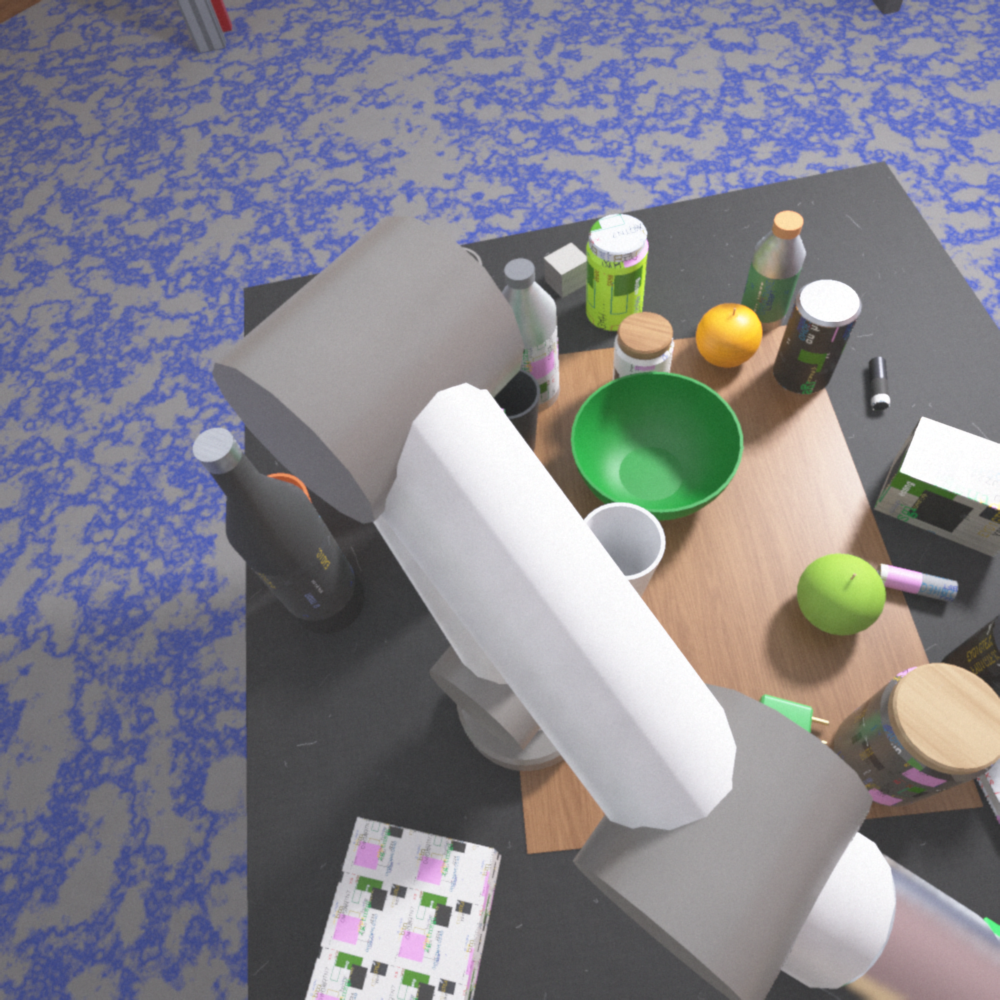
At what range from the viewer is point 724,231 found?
104.1 centimetres

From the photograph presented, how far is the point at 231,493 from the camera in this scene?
0.595 meters

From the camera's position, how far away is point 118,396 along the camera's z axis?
1.967 meters

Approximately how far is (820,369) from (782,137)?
5.599ft

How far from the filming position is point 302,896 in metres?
0.682

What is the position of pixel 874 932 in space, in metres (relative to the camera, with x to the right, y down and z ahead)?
(0.167, 0.193, 0.342)

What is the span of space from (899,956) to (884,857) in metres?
0.043

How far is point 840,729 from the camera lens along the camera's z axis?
0.688 meters

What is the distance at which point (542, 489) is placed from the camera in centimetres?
34.3

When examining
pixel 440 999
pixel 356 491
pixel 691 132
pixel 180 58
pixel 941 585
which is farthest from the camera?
pixel 180 58

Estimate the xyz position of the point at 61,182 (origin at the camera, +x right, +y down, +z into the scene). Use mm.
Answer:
(-1396, -1011, 2439)

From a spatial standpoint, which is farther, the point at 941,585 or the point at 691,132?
the point at 691,132

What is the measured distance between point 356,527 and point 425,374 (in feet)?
1.842

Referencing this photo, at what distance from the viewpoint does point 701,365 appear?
93.0 centimetres

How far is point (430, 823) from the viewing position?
0.702 m

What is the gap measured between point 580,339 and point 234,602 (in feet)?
3.419

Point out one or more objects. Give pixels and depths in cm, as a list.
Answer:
- bottle [775,271]: 86.4 cm
